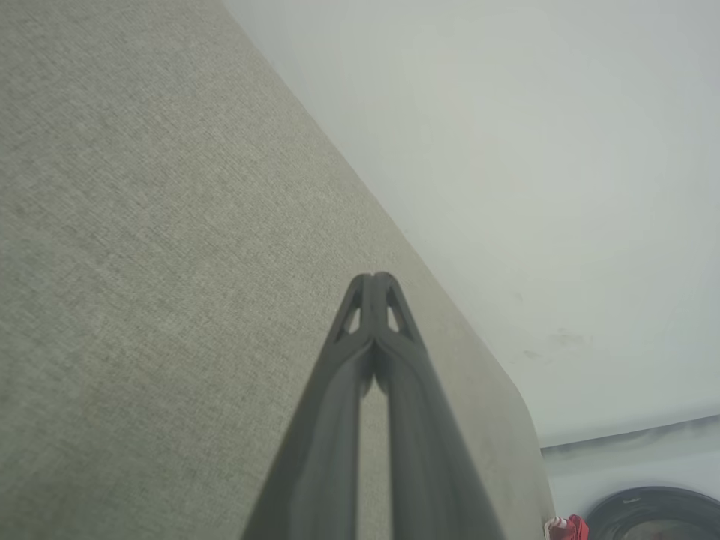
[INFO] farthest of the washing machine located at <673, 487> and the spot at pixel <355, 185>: the washing machine located at <673, 487>
